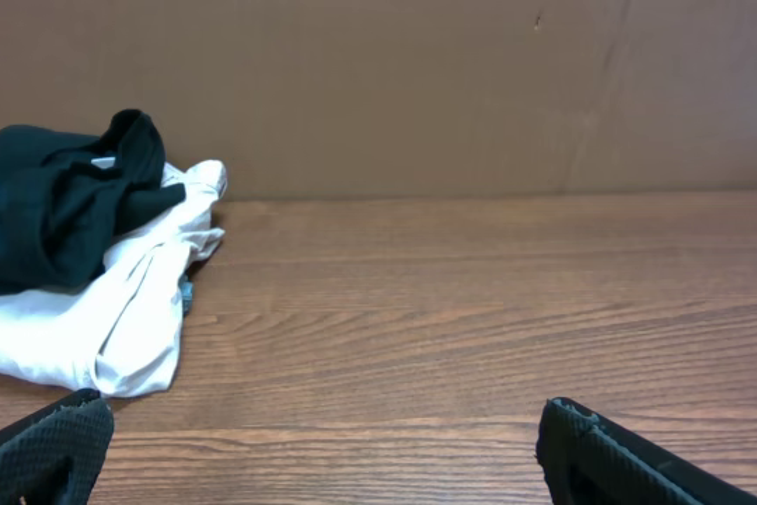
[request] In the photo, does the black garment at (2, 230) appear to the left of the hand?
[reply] Yes
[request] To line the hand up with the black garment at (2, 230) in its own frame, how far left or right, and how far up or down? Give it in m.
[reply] 0.22 m to the left, 0.05 m down
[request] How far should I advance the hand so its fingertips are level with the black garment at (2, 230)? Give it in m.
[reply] 0.21 m
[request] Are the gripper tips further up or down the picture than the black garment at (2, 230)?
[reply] Down
